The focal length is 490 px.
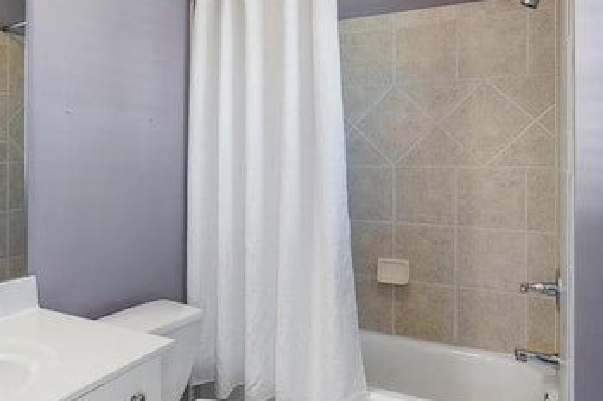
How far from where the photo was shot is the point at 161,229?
2.06 m

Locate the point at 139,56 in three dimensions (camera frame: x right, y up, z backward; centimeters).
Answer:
(-64, 57, -184)

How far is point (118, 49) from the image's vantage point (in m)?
1.74

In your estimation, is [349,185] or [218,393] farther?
[349,185]

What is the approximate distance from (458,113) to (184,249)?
58.1 inches

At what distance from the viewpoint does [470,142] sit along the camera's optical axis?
8.20ft

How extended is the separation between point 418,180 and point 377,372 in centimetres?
100

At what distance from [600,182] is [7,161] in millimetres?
1715

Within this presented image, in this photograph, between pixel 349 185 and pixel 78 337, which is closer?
pixel 78 337

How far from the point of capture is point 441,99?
2526 mm

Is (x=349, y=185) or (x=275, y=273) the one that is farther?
(x=349, y=185)

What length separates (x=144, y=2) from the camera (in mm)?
1845

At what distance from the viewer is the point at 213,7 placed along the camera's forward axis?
6.79 ft

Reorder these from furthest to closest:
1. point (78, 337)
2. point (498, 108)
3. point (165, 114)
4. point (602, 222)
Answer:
1. point (498, 108)
2. point (165, 114)
3. point (602, 222)
4. point (78, 337)

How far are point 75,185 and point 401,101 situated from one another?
5.51 ft

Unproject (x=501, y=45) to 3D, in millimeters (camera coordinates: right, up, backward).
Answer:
(928, 737, -2398)

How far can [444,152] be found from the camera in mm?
2547

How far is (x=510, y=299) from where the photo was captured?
251cm

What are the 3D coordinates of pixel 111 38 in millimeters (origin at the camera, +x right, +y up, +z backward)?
(-701, 594, -1700)

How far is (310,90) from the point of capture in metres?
1.98

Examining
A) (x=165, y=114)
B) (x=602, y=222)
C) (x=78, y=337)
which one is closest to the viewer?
(x=78, y=337)

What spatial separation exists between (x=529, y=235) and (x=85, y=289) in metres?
1.95

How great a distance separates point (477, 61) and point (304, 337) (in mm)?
1527
